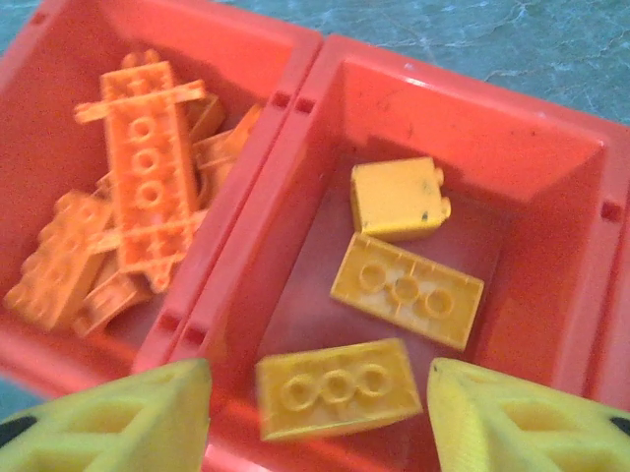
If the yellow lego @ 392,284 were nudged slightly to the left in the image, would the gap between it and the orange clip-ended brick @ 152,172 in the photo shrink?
yes

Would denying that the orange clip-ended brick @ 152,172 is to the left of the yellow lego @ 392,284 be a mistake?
yes

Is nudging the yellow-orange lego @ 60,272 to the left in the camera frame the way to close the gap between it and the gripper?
no

